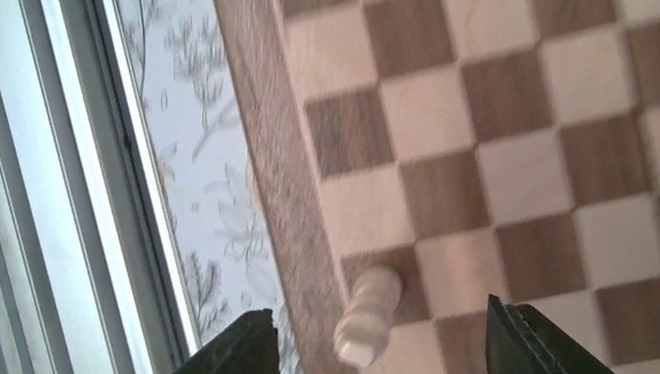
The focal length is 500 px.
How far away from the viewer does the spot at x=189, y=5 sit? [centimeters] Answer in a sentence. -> Looking through the camera, the spot at x=189, y=5 is about 21.9 centimeters away.
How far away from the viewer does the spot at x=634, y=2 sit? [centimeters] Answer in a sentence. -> Looking through the camera, the spot at x=634, y=2 is about 15.9 centimeters away.
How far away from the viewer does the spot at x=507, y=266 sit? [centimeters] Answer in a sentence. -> Looking through the camera, the spot at x=507, y=266 is about 18.0 centimeters away.
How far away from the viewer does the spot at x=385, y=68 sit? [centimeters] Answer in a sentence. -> Looking through the camera, the spot at x=385, y=68 is about 18.1 centimeters away.
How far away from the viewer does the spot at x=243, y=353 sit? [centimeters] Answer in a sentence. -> Looking through the camera, the spot at x=243, y=353 is about 7.8 centimeters away.
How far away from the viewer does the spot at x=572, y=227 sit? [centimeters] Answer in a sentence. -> Looking through the camera, the spot at x=572, y=227 is about 17.4 centimeters away.
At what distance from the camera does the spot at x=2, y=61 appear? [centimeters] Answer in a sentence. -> From the viewpoint of this photo, the spot at x=2, y=61 is 23.6 centimeters away.
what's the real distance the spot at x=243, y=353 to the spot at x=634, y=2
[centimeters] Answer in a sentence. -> The distance from the spot at x=243, y=353 to the spot at x=634, y=2 is 17.1 centimeters.
